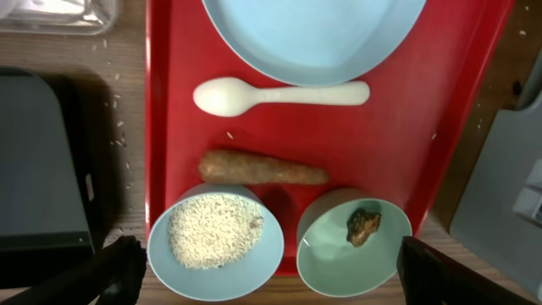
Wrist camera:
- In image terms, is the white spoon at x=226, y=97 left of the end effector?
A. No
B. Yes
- B
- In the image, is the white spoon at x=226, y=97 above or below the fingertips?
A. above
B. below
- A
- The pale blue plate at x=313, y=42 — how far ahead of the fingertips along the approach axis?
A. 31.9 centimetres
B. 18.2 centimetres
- B
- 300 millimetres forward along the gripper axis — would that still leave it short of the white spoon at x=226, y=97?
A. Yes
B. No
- B
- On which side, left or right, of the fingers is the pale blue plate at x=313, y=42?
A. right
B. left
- A
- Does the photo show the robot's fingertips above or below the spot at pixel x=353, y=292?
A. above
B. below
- A
